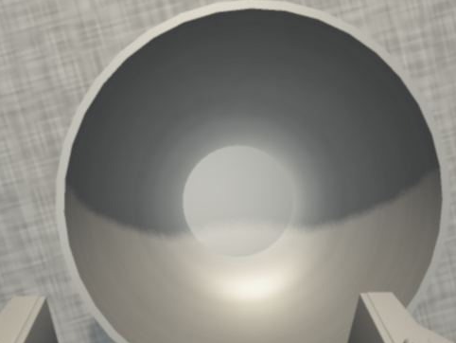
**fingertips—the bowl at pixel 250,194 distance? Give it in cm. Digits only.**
9.2

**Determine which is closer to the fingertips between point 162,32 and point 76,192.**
point 76,192

